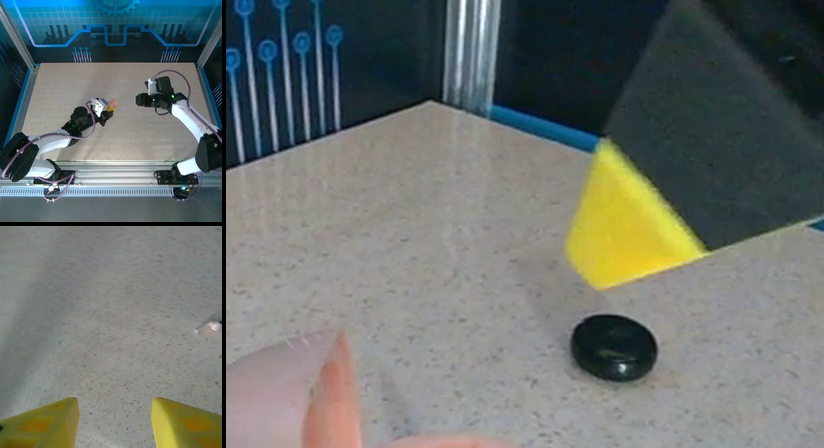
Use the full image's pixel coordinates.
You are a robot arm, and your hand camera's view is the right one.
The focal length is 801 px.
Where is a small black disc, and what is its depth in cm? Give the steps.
Position in the image: (614, 344)
Edges: (571, 341), (656, 355)
Size in pixels = √((656 − 571)² + (355 − 341)²) = 86 px
Real size ≈ 4.7 cm
Depth = focal length × real size / size in pixels = 801 × 4.7 / 86 = 43.8 cm
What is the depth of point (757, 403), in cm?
43.4
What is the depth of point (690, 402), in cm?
43.3
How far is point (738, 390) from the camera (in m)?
0.444
